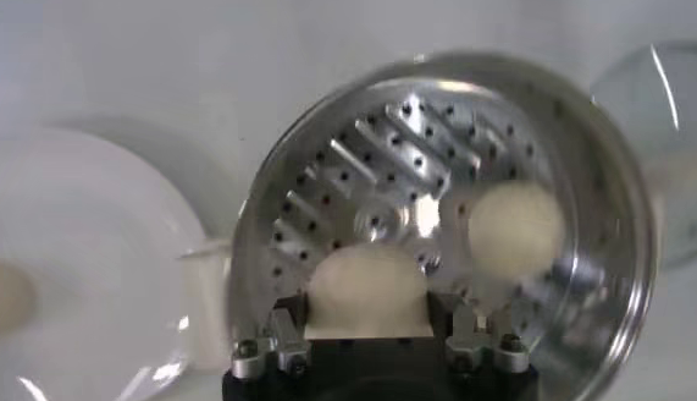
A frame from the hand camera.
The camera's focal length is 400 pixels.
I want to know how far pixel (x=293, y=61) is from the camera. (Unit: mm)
435 mm.
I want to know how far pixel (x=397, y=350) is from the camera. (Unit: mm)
163 mm.
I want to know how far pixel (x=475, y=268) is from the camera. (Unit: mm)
338 mm.
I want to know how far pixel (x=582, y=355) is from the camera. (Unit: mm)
306 mm.
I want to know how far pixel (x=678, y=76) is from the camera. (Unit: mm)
497 mm.
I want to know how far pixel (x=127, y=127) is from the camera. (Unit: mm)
424 mm.
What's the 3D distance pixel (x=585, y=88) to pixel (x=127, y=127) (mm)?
526 mm.
